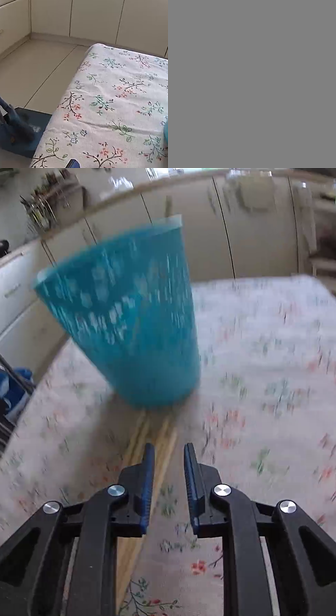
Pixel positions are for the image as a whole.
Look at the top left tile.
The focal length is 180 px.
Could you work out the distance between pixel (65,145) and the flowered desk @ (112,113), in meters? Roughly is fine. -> roughly 0.09m
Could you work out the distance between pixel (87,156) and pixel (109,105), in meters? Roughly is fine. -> roughly 0.10m
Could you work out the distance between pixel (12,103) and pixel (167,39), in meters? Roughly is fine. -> roughly 1.06m
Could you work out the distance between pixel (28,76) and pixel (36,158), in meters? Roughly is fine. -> roughly 0.95m
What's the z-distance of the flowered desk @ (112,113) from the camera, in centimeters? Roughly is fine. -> roughly 27cm
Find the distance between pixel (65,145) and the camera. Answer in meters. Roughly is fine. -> roughly 0.22m
